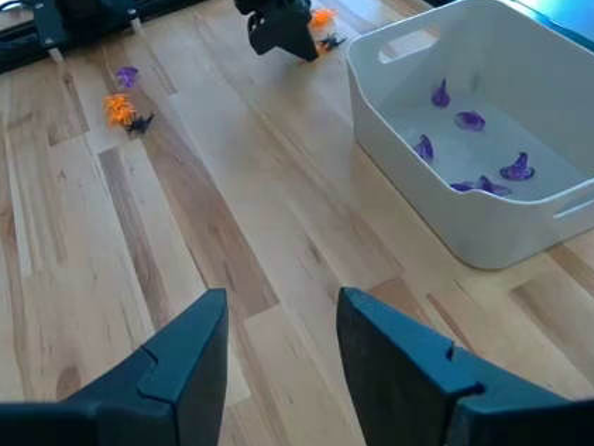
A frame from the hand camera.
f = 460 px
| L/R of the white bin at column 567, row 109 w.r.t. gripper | right |
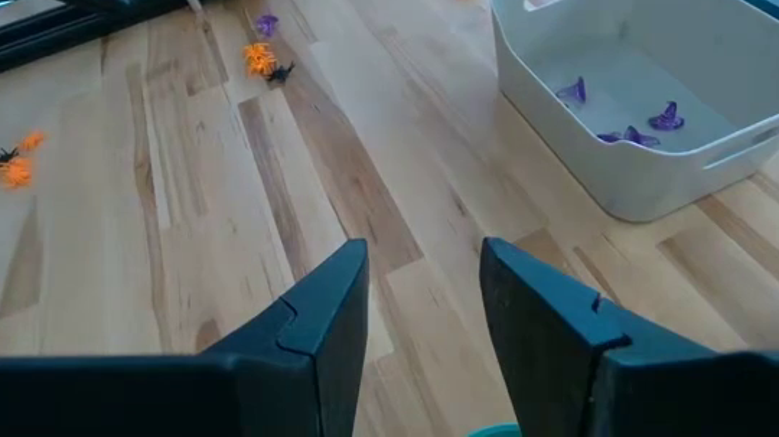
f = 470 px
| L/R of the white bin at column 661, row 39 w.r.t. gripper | right |
